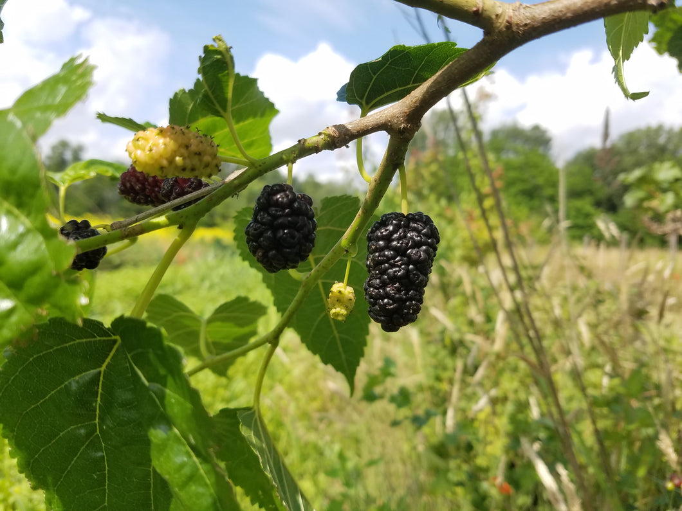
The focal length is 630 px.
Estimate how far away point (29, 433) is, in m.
0.128
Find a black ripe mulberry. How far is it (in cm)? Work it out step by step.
Location: (398, 267)
Endpoints: (387, 331), (408, 214)
Apparent size = √((408 - 387)² + (331 - 214)²) = 119 px
True size ≈ 2.5 cm
Distance = focal length × true size / apparent size = 630 × 2.5 / 119 = 13.2 cm
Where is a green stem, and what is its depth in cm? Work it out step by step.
Location: (161, 270)
Endpoints: (133, 317), (191, 224)
Apparent size = √((191 - 133)² + (317 - 224)²) = 110 px
True size ≈ 2.4 cm
Distance = focal length × true size / apparent size = 630 × 2.4 / 110 = 13.7 cm
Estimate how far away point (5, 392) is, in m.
0.128
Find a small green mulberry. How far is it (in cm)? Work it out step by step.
Location: (174, 152)
Endpoints: (126, 146), (219, 159)
Apparent size = √((219 - 126)² + (159 - 146)²) = 94 px
True size ≈ 1.9 cm
Distance = focal length × true size / apparent size = 630 × 1.9 / 94 = 12.7 cm
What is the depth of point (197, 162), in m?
0.129
